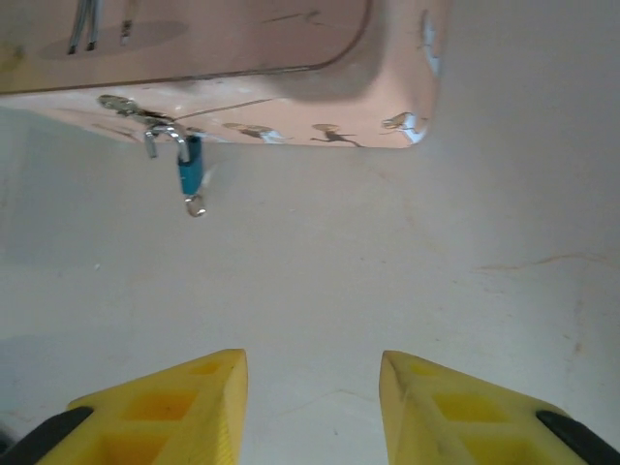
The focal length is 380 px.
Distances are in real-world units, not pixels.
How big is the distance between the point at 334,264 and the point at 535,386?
9.9 centimetres

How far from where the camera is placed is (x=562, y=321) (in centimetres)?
14.5

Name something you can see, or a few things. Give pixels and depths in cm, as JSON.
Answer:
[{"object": "padlock", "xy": [190, 170], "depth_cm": 20.8}, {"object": "silvery hasp", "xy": [146, 121], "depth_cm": 19.3}]

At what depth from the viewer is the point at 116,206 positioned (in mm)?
283

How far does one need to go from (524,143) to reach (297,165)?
109 millimetres

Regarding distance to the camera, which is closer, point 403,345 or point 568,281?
point 568,281

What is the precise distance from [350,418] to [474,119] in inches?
5.90

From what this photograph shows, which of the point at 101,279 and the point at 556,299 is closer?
the point at 556,299

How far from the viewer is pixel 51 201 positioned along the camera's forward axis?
327 mm

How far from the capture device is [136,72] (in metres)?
0.15

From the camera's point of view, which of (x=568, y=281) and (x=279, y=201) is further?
(x=279, y=201)

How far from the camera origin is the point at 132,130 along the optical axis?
0.761 feet

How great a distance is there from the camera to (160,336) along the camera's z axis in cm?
25.0

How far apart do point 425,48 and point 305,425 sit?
0.18 meters

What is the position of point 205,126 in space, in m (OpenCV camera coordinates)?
(-0.052, -0.054, 0.193)

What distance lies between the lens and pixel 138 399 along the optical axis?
7.0 centimetres

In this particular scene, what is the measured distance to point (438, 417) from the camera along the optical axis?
0.06 meters

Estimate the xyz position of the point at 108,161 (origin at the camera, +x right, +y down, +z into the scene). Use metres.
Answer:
(-0.154, -0.055, 0.292)
